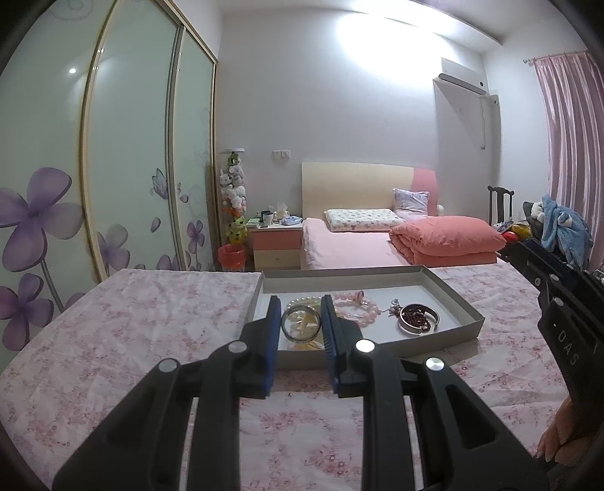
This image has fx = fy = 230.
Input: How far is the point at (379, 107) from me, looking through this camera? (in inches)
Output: 78.8in
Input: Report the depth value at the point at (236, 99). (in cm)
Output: 194.4cm
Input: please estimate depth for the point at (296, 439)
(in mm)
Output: 152mm
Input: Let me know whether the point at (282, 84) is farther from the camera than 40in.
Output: yes
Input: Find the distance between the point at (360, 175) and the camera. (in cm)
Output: 215.5cm
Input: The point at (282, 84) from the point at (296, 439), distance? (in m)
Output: 2.528m
